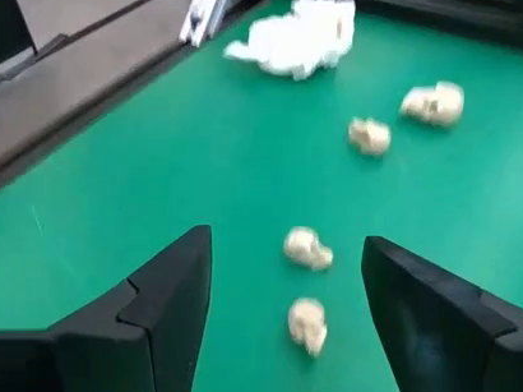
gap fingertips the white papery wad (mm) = 192
